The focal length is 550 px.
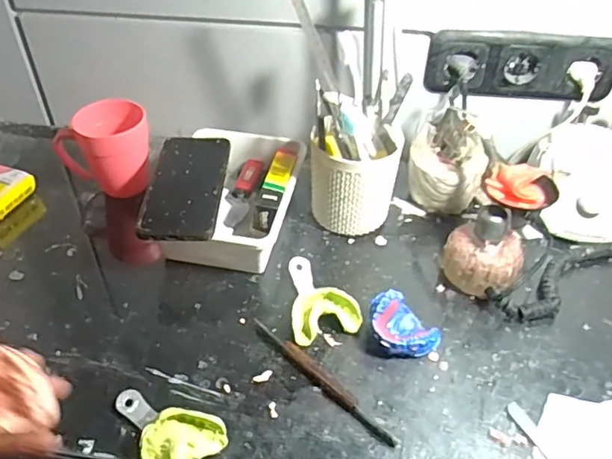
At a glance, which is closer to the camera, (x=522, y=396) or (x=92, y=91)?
(x=522, y=396)

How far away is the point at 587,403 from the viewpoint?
47.7 centimetres

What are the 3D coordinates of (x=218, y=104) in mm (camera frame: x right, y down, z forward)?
(-117, -167, 741)

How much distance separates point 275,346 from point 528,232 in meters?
0.328

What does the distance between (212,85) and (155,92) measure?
78mm

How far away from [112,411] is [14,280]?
201 mm

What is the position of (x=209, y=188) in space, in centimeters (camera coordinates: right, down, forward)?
(-10.0, -4.2, 57.7)

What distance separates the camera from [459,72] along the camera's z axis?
25.90 inches

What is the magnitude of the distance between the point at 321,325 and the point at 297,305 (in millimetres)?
31

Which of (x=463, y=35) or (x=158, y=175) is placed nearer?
(x=158, y=175)

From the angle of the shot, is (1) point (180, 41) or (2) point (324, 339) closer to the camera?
(2) point (324, 339)

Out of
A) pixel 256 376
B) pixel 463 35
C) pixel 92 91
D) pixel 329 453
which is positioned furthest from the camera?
pixel 92 91

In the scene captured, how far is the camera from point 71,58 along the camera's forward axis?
726mm

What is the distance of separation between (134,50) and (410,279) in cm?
45.4

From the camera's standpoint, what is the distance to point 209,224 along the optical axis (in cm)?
54.1

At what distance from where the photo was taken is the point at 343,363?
508 millimetres

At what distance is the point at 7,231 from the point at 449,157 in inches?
20.56

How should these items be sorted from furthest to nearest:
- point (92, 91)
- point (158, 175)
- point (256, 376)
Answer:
point (92, 91)
point (158, 175)
point (256, 376)

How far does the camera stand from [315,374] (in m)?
0.489

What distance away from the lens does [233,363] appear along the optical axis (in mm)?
507

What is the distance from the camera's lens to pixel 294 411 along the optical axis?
0.474 m

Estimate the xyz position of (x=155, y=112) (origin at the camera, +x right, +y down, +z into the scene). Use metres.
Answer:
(-0.203, -0.158, 0.744)

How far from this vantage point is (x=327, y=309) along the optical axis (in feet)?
1.755
